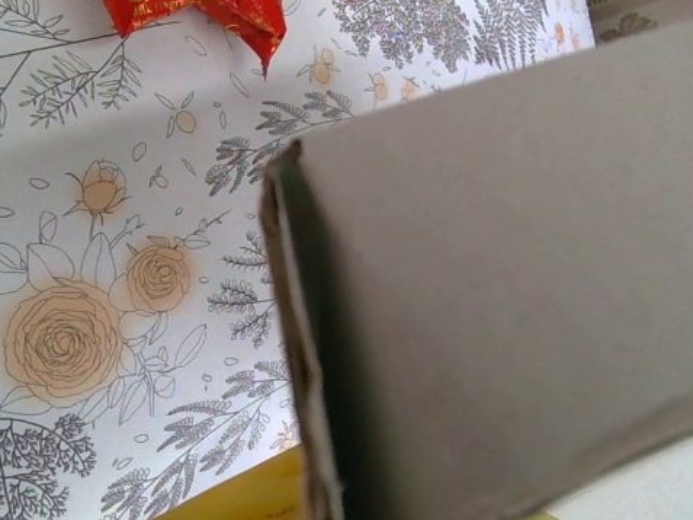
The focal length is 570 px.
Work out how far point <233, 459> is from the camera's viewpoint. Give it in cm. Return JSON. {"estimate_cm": 23.9}
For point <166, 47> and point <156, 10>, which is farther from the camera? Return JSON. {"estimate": "point <166, 47>"}
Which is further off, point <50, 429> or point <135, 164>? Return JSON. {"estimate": "point <135, 164>"}
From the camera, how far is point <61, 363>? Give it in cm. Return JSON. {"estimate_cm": 19.1}
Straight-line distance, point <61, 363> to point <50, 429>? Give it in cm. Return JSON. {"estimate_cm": 2.2}
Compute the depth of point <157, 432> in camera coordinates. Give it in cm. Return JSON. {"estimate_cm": 21.5}
